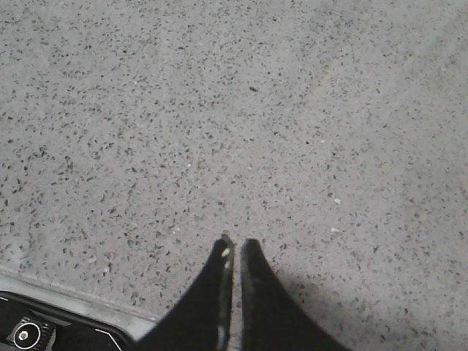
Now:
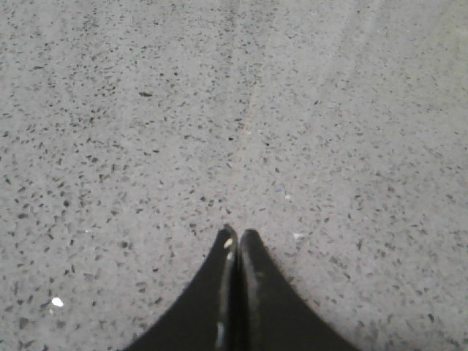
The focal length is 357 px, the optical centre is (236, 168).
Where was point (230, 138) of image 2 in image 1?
[307, 142]
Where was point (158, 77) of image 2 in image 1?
[265, 74]
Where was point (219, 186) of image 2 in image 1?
[289, 179]
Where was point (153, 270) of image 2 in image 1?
[234, 225]
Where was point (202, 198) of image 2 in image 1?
[276, 184]
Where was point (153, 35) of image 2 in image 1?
[270, 32]
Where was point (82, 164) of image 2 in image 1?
[202, 138]
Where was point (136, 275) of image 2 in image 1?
[224, 225]
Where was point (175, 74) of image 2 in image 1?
[279, 74]
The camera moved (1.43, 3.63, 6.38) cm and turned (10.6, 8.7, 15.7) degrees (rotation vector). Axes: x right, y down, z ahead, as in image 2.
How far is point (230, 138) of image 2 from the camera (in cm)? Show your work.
Match in image 1: (307, 142)
Lens distortion: small
Without the rotation = (307, 142) rotated by (-10.6, -8.7, -15.7) degrees = (252, 197)
Disparity in y = 197 - 138 = 59 px
Pixels from centre = 197 - 168 = 29 px
Depth = (focal length * move down - pixels from centre * move ahead) / disparity = (357 * 3.63 - 29 * 6.38) / 59 = (1295.91 - 185.02) / 59 = 1110.89 / 59 = 18.8 cm
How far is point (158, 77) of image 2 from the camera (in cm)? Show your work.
Match in image 1: (265, 74)
Lens distortion: small
Without the rotation = (265, 74) rotated by (-10.6, -8.7, -15.7) degrees = (194, 144)
Disparity in y = 144 - 77 = 67 px
Pixels from centre = 144 - 168 = -24 px
Depth = (focal length * move down - pixels from centre * move ahead) / disparity = (357 * 3.63 - (-24) * 6.38) / 67 = (1295.91 - (-153.12)) / 67 = 1449.03 / 67 = 21.6 cm
